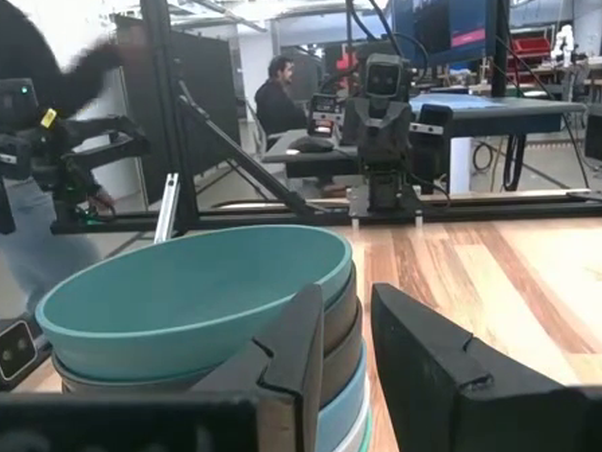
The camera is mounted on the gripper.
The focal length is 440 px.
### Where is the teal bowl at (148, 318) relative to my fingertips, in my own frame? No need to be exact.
10 centimetres left, then 9 centimetres down, then 13 centimetres forward

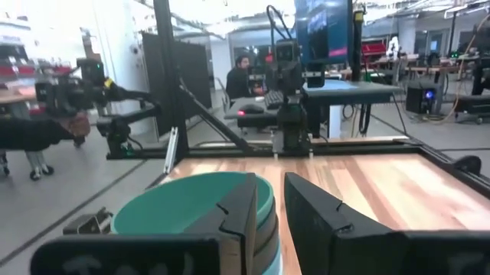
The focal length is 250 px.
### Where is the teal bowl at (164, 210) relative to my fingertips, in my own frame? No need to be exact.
10 centimetres left, then 12 centimetres down, then 14 centimetres forward

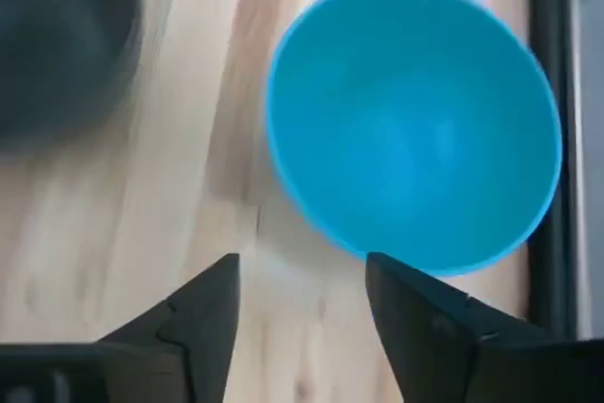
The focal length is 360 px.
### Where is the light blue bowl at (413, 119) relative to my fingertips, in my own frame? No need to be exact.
8 centimetres right, then 3 centimetres up, then 13 centimetres forward

